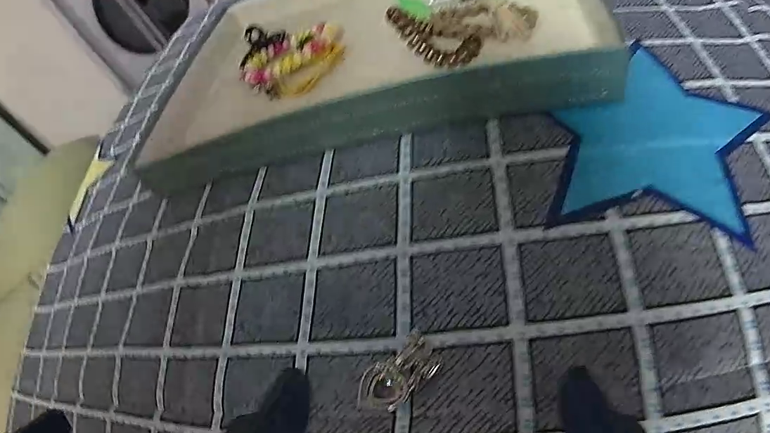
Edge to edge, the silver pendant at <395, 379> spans 17mm.
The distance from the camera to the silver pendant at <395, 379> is 152mm.
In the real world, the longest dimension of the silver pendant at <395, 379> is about 34mm.
